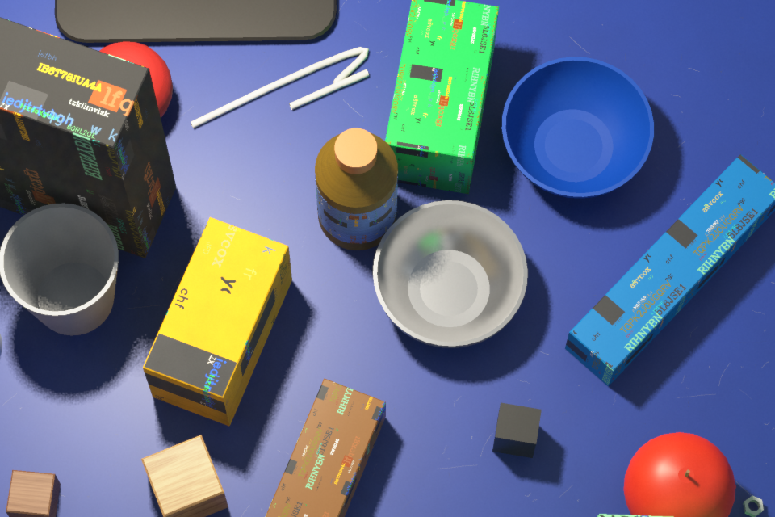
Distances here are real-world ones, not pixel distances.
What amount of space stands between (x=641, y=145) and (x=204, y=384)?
0.382 meters

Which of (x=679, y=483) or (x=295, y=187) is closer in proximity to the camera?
(x=679, y=483)

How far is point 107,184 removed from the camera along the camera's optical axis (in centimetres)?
152.9

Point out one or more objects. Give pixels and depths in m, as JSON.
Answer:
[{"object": "bottle", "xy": [356, 189], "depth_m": 1.567}]

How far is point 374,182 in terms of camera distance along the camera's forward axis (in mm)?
1568

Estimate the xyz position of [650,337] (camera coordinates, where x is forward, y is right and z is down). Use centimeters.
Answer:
(161.6, 19.3, 5.8)

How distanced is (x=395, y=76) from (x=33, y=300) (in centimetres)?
32.9

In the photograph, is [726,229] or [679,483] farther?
[726,229]

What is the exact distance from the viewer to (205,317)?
1563mm

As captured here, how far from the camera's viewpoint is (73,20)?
5.622ft

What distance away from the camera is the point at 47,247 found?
1.622 m

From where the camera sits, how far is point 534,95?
1.682m

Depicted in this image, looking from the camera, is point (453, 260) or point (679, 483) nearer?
point (679, 483)

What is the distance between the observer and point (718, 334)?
163.9 centimetres

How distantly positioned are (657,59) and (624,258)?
16.8 cm

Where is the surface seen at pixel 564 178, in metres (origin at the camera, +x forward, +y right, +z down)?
(1.676, 0.135, -0.061)

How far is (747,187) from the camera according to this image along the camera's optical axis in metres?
1.636

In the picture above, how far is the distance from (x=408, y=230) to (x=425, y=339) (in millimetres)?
93
